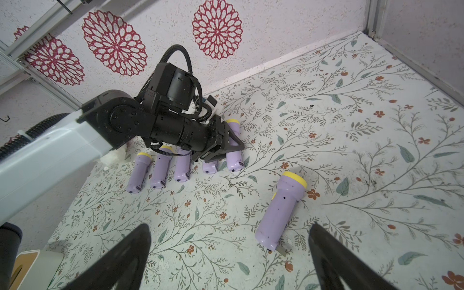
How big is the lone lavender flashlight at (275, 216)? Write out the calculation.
Real size: about 12.1 cm
Edges: (261, 244), (298, 175)
Size in the image = sqrt((298 - 261)^2 + (244 - 175)^2) = 78 px
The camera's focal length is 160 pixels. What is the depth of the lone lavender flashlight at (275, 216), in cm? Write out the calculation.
Depth = focal length * real size / size in the image = 160 * 12.1 / 78 = 24.8 cm
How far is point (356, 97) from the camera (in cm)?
36.9
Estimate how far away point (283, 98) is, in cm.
47.0
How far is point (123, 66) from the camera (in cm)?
64.1
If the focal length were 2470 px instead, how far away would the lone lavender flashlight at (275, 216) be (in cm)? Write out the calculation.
Depth = focal length * real size / size in the image = 2470 * 12.1 / 78 = 383.2 cm
